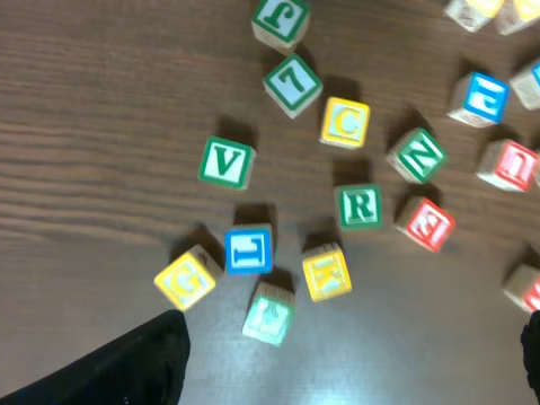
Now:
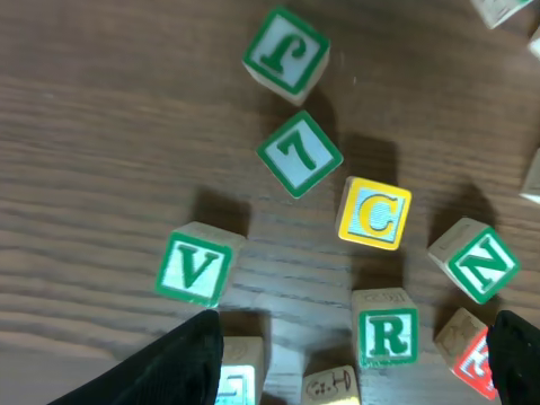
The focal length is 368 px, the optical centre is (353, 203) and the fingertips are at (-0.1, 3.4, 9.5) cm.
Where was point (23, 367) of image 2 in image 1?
[98, 251]
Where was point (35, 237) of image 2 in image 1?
[104, 155]
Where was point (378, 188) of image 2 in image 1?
[347, 104]
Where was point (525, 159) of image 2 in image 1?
[449, 90]
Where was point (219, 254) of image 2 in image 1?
[242, 151]
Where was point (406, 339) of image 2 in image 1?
[372, 207]
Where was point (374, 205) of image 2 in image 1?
[345, 115]
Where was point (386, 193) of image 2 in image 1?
[352, 107]
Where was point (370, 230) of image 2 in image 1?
[343, 132]
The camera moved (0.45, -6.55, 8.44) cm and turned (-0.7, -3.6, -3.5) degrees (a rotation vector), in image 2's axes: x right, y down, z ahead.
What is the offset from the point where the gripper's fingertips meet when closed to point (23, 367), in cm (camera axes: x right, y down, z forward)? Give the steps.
Match in image 1: (98, 251)
Lens distortion: small
With the camera's turn undone = (98, 251) rotated by (0.7, 3.6, 3.5) degrees = (129, 230)
Parallax in y = 230 − 367 = -137 px
Pixels from centre = 230 − 203 = 27 px
Depth = (focal length × move down − pixels from centre × move ahead) / parallax = (368 × (-6.55) − 27 × 8.44) / (-137) = (-2410.4 − 227.88) / (-137) = -2638.28 / (-137) = 19.3 cm
Right of the camera ≈ -17.6 cm
Down from the camera ≈ 8.7 cm
From the fingertips = (right, down, depth) − fingertips = (-17.6, 8.7, 19.3) − (-0.1, 3.4, 9.5) = (-17.5, 5.3, 9.8) cm
Between the fingers? no
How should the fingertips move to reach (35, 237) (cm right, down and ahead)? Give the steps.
Match in image 1: (104, 155)
Lens distortion: small
With the camera's turn undone = (104, 155) rotated by (0.7, 3.6, 3.5) degrees = (139, 138)
Parallax in x = 139 − 35 = 104 px
Pixels from centre = 139 − 353 = -214 px
Depth = (focal length × move right − pixels from centre × move ahead) / parallax = (368 × 0.45 − (-214) × 8.44) / 104 = (165.6 − (-1806.16)) / 104 = 1971.76 / 104 = 19.0 cm
Right of the camera ≈ -16.7 cm
Down from the camera ≈ 1.8 cm
From the fingertips = (right, down, depth) − fingertips = (-16.7, 1.8, 19.0) − (-0.1, 3.4, 9.5) = (-16.6, -1.6, 9.5) cm
Between the fingers? no
